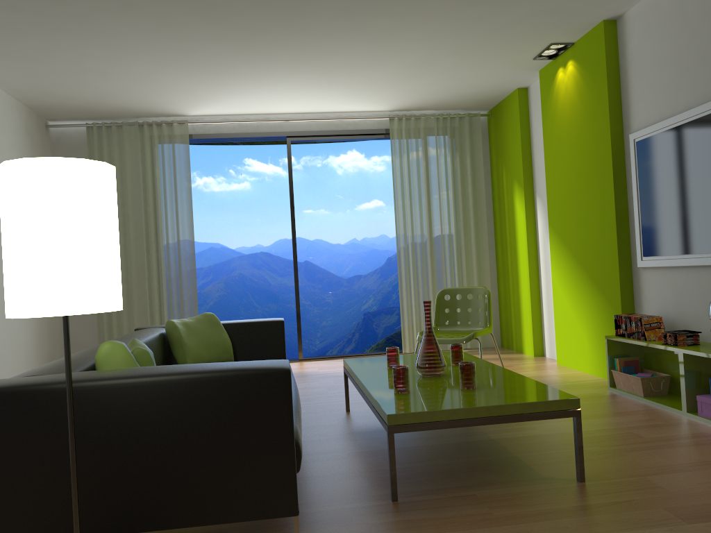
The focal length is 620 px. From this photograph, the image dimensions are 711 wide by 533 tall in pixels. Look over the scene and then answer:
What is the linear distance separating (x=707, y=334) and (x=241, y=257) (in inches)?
392

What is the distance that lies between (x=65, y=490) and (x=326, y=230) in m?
11.1

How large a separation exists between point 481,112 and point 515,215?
1.39m

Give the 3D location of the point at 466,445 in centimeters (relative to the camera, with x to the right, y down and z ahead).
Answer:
(57, 92, 314)

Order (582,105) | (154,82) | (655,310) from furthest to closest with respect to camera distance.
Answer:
(154,82) > (582,105) > (655,310)

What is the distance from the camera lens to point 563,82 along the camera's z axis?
5.09 meters

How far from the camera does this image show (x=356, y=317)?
1287 centimetres

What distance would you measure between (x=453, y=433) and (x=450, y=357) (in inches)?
24.7

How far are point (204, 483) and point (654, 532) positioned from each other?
1477 mm

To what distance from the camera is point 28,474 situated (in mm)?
1862

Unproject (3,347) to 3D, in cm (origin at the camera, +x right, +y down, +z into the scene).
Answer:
(-284, 65, 498)

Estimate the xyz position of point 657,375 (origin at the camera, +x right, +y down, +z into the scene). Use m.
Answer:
(1.99, 0.72, 4.06)

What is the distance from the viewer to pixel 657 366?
413cm

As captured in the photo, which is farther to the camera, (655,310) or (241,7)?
(655,310)

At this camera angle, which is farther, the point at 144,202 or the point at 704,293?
the point at 144,202

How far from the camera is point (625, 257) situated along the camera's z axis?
4422 mm

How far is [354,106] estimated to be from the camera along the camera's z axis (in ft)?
20.8

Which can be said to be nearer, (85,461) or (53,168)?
(53,168)

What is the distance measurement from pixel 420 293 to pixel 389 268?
6162 mm

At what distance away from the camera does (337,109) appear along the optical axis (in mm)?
6428

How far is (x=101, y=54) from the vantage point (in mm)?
4548

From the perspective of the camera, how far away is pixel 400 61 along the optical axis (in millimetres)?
5068

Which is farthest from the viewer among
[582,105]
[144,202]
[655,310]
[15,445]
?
[144,202]
